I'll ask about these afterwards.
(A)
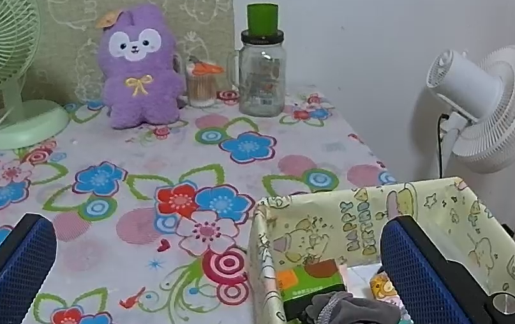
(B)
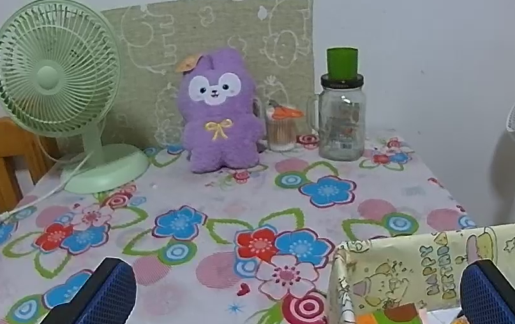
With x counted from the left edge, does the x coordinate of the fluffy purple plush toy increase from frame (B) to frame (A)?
no
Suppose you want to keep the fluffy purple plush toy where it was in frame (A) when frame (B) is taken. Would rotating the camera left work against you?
yes
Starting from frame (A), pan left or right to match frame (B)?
left
